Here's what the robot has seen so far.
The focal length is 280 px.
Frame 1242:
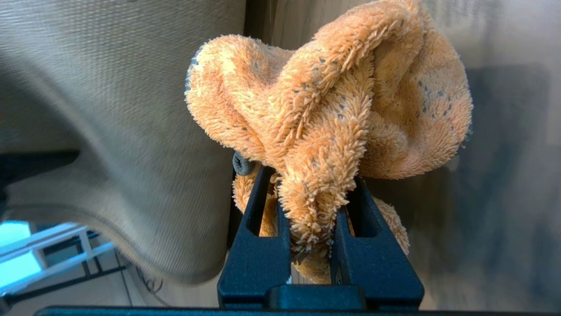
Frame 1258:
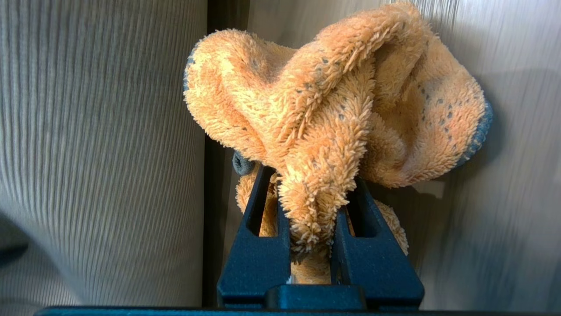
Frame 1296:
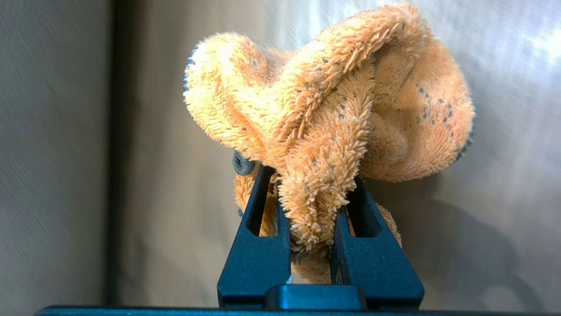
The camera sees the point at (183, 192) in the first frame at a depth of 25.2 cm.
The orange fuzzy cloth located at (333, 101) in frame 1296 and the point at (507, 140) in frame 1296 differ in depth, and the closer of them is the orange fuzzy cloth located at (333, 101) in frame 1296.
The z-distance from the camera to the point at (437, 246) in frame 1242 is 16.7 cm.
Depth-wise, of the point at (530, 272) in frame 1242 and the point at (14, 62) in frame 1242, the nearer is the point at (530, 272) in frame 1242.
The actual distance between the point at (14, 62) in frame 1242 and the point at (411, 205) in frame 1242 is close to 27.4 cm.
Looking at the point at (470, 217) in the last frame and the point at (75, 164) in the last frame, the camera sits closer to the point at (470, 217) in the last frame.
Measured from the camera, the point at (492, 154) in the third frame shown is 12.5 cm away.
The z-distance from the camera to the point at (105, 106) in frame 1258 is 14.0 cm.
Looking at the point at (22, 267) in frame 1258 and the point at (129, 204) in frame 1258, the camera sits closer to the point at (129, 204) in frame 1258.
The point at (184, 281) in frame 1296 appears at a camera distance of 28.0 cm.
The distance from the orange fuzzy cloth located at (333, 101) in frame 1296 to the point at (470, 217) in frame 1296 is 10.3 cm.
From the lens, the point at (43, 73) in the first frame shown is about 19.1 cm away.
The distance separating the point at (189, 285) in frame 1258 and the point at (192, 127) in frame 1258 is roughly 15.1 cm.
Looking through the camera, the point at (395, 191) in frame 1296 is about 15.2 cm away.
